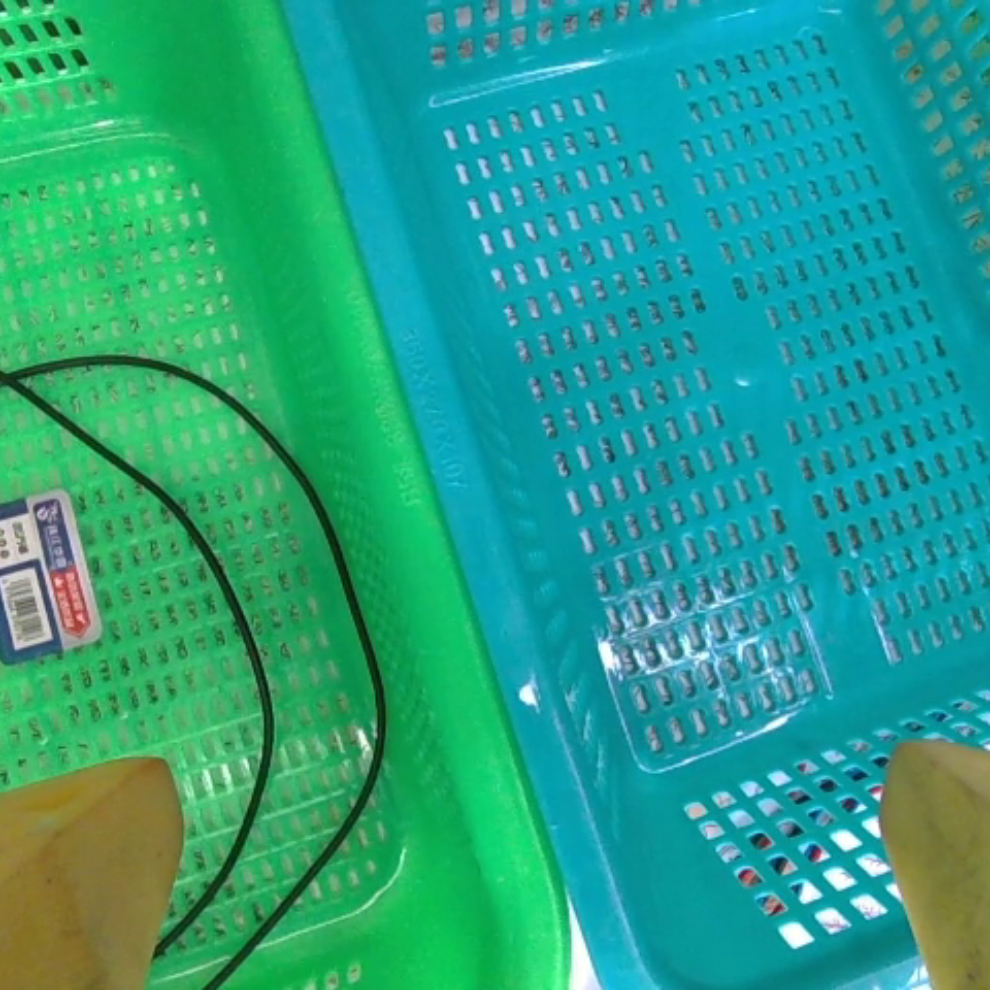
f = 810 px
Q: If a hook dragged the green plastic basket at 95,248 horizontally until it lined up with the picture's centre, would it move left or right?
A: right
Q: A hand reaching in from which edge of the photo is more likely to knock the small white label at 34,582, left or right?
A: left
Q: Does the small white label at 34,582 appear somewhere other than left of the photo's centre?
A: no
